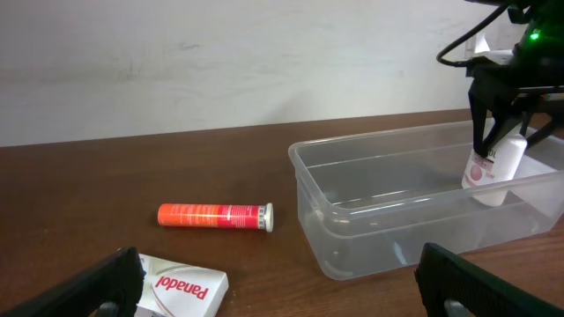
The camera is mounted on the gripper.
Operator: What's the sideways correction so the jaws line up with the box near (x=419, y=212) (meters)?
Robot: 0.124 meters right
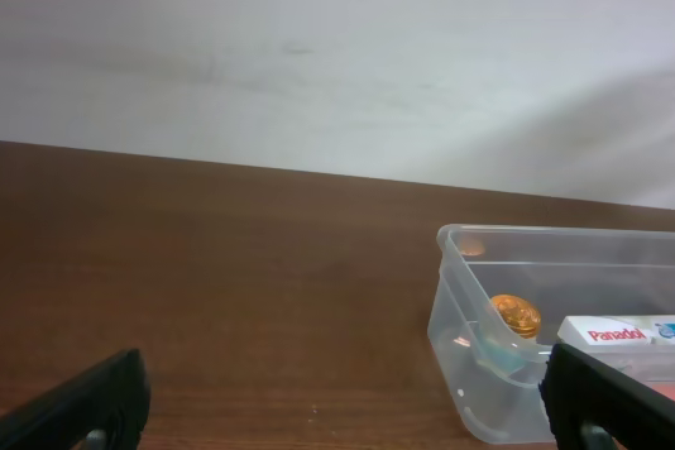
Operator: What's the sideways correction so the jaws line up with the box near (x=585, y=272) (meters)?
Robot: 0.213 meters right
